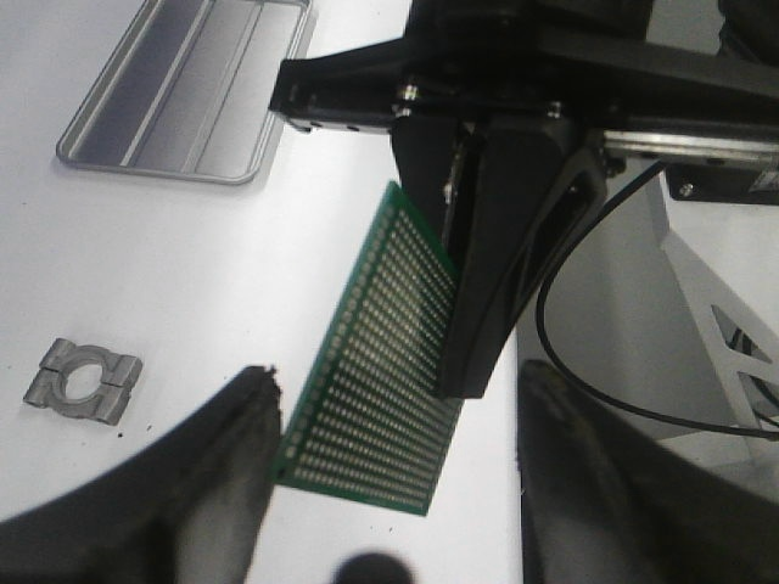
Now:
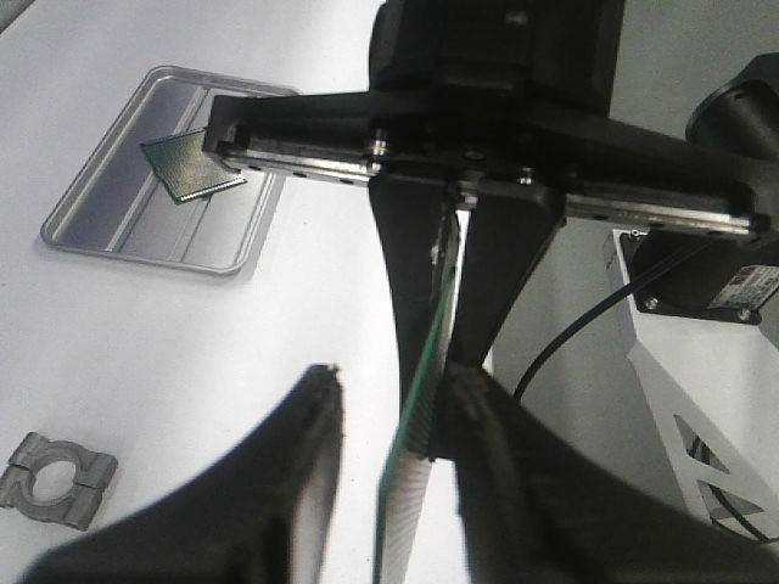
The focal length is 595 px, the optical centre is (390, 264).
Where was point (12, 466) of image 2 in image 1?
[43, 369]
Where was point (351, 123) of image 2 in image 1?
moved
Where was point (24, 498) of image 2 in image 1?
[56, 397]
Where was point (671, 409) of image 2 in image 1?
[709, 300]
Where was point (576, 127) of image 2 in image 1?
moved
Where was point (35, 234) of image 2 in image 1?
[51, 153]
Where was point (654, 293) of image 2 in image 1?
[689, 178]
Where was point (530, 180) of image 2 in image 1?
moved
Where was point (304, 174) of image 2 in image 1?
moved
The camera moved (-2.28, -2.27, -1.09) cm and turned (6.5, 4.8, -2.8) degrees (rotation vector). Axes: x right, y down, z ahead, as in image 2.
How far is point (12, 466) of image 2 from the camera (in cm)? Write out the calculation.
Match in image 1: (43, 369)
Lens distortion: small
Corrected for the turn = (43, 369) rotated by (-6.5, -4.8, 2.8) degrees = (-45, 428)
Parallax in x = -45 − 12 = -57 px
Pixels from centre = -45 − 390 = -435 px
Depth = (focal length × move right − pixels from centre × move ahead) ÷ parallax = (595 × (-2.28) − (-435) × (-1.09)) ÷ (-57) = (-1356.6 − 474.15) ÷ (-57) = -1830.75 ÷ (-57) = 32.1 cm
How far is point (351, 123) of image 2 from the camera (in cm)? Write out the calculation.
Match in image 1: it moved, so can't triangulate
Depth by eye ≈ 17.1 cm
